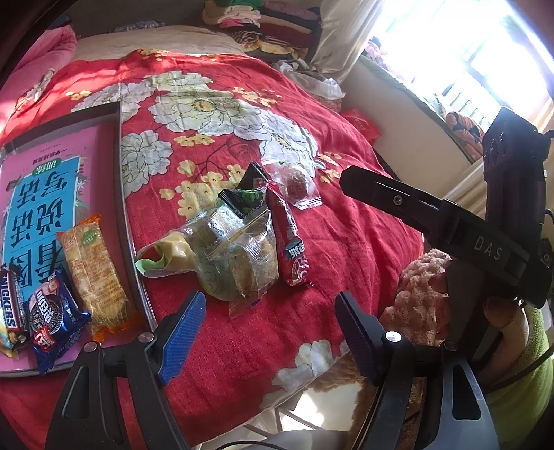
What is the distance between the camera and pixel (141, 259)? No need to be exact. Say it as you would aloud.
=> fifteen centimetres
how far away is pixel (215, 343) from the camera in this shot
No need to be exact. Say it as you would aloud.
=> fourteen centimetres
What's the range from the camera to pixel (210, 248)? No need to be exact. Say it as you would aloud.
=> fifteen centimetres
